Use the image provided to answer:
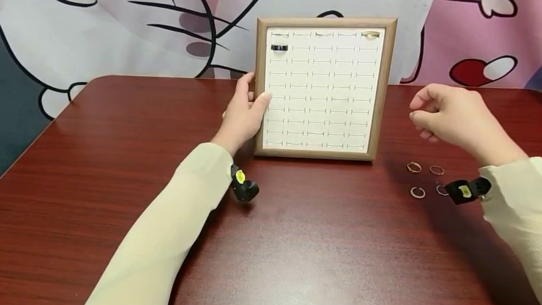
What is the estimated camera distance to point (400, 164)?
1.698 ft

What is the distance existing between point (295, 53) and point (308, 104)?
8.8cm

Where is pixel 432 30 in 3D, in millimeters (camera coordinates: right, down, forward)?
(301, -254, 586)

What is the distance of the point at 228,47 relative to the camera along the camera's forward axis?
2.082 feet

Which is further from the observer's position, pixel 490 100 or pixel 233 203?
pixel 490 100

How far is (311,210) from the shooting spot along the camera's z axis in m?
0.454

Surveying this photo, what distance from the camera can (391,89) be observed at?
0.697 m

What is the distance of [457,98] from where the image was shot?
36.4 centimetres

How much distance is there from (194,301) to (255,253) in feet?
0.312

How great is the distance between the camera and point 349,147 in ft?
1.644

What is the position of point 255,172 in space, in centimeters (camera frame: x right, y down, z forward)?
(-2.6, 3.5, 50.5)

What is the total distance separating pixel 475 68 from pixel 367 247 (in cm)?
49.3

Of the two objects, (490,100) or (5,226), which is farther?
(490,100)

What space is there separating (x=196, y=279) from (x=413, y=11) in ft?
1.924

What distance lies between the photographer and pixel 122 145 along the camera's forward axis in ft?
1.795

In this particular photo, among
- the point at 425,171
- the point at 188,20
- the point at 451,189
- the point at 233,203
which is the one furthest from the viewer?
the point at 188,20

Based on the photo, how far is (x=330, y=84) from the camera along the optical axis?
46.6 cm

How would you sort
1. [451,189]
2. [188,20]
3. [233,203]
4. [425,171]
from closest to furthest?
1. [451,189]
2. [233,203]
3. [425,171]
4. [188,20]

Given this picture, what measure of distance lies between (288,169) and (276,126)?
0.270 ft

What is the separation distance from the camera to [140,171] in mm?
501

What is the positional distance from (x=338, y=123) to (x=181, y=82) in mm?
400

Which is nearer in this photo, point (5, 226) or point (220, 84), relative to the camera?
point (5, 226)

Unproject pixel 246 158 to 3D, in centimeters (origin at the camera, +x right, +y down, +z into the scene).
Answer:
(-4.4, 1.1, 52.9)
